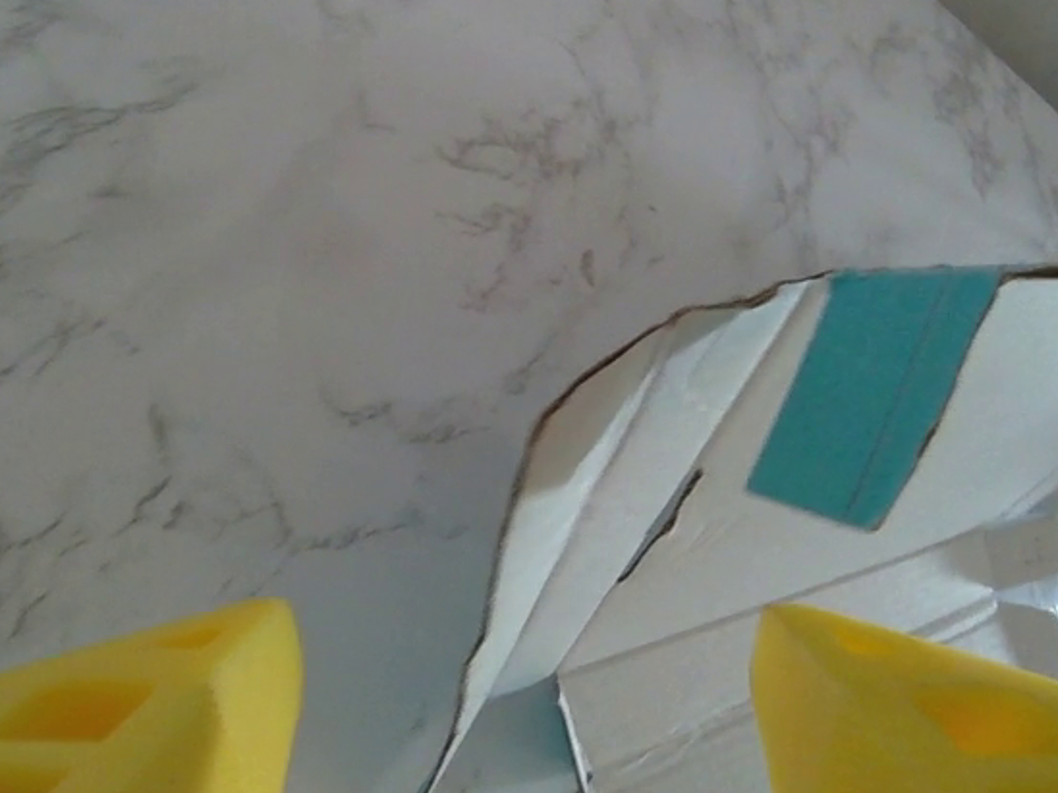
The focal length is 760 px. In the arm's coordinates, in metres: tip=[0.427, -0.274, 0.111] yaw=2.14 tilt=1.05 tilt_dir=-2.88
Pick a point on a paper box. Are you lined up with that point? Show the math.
Paper box: pixel (817, 440)
Going straight down, the gripper lands at: (332, 701)
Offset right in the image: about 0.036 m
Offset up in the image: about 0.028 m
Image right, in the arm's axes = (cos(yaw), sin(yaw)) = (cos(2.14), sin(2.14)) = (-0.539, 0.842)
Image up, in the arm's axes = (-sin(yaw), cos(yaw)) = (-0.842, -0.539)
Move = offset right * image right + offset up * image up = 0.036 * (-0.539, 0.842) + 0.028 * (-0.842, -0.539) = (-0.043, 0.015) m
Target = tip + move = (0.427, -0.274) + (-0.043, 0.015) = (0.384, -0.259) m
Length of the move = sqrt((-0.043)^2 + 0.015^2) = 0.046 m
Lined up (within 0.02 m)? 0.046 >= 0.02, so no
